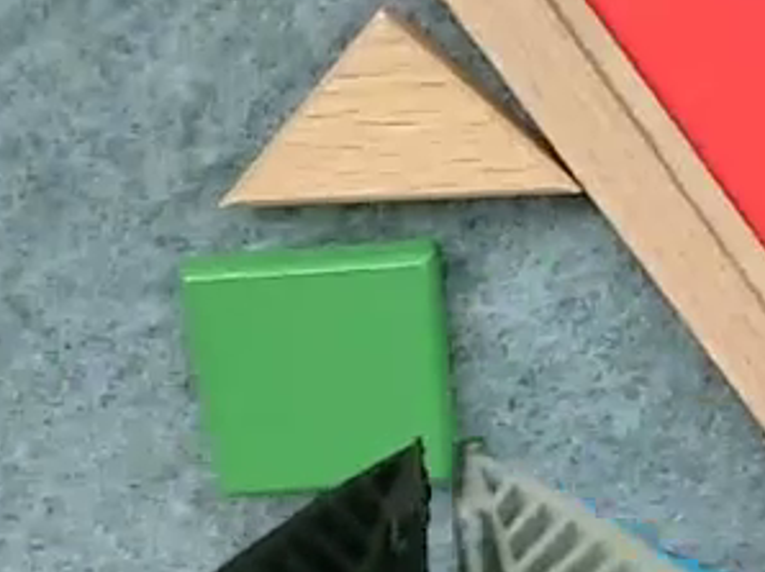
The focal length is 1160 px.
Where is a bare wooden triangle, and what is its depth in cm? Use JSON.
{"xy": [399, 129], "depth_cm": 14.9}
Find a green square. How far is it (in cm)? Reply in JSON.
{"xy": [317, 365], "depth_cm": 16.2}
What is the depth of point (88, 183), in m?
0.16
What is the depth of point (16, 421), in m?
0.18
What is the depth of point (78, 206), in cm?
16.5
